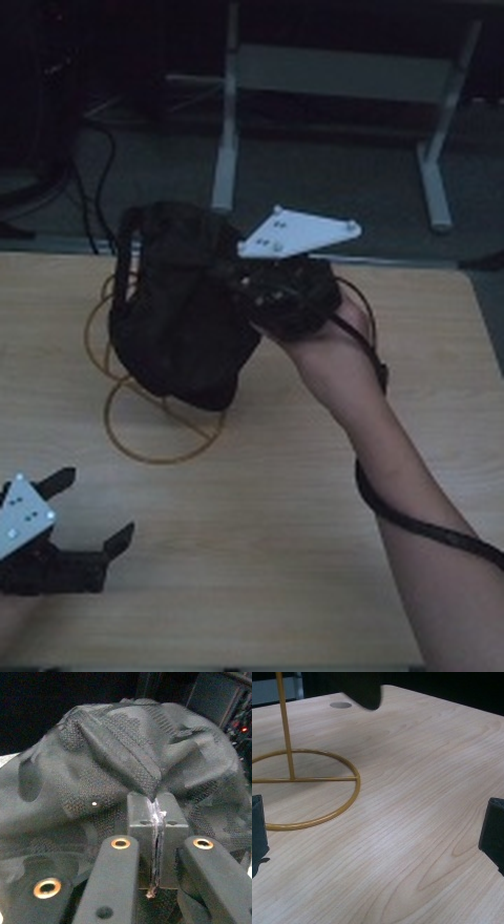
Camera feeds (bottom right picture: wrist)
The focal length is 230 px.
> Find out if the point at (x=303, y=780) is farther than 56 cm from the camera
no
> What's the distance to the table at (x=423, y=777) from the camera position? No need to be exact.
30 cm
> What's the range from the camera to the point at (x=292, y=808)? No need to be exact.
23 cm
